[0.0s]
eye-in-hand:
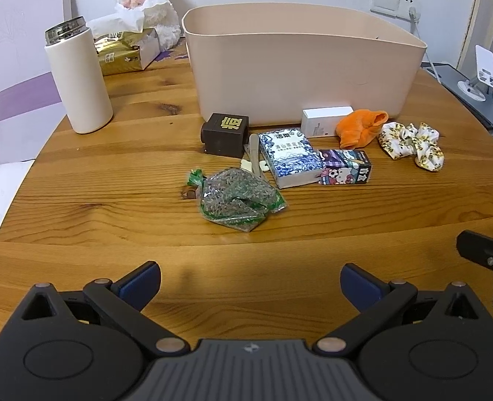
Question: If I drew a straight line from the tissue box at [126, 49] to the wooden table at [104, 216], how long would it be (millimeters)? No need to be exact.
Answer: 350

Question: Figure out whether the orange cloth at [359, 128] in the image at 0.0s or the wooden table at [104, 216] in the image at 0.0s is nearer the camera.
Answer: wooden table

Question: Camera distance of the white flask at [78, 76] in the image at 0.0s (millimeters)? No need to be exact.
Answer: 250

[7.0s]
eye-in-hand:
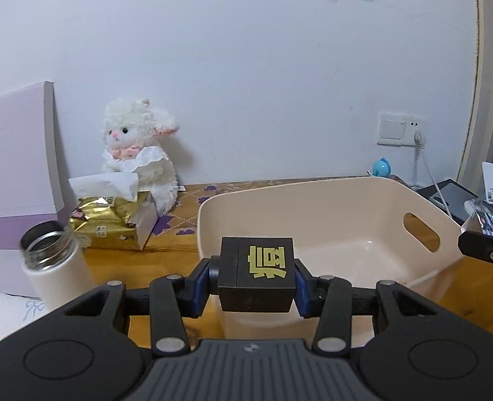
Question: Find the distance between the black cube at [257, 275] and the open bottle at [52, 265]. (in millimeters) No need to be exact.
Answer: 175

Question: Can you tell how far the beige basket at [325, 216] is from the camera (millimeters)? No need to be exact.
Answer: 377

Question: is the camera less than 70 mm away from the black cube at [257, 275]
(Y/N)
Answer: N

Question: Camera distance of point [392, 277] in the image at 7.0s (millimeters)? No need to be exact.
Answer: 334

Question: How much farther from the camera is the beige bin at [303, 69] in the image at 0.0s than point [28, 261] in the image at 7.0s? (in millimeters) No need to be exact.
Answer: 63

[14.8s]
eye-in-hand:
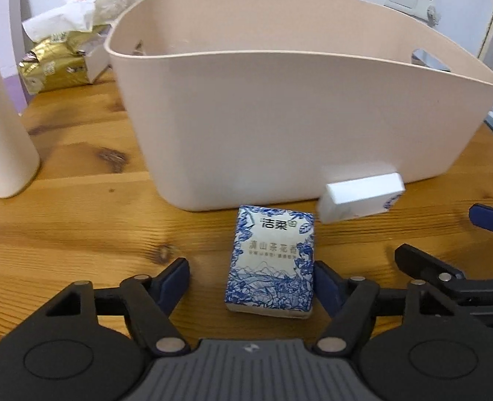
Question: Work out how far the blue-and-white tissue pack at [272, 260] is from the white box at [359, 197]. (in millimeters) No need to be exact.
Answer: 70

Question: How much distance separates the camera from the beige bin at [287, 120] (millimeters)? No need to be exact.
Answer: 117

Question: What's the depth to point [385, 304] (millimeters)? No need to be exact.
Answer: 86

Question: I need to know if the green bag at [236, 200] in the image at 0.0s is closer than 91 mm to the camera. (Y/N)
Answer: N

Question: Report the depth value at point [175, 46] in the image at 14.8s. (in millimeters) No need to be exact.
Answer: 236

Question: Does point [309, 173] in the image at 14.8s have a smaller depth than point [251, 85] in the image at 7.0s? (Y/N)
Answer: Y

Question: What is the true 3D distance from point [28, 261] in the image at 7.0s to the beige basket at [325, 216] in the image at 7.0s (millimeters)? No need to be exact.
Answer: 360

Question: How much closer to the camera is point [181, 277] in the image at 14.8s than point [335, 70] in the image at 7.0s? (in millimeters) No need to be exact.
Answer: 396

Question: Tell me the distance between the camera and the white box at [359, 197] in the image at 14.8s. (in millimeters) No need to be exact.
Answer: 160

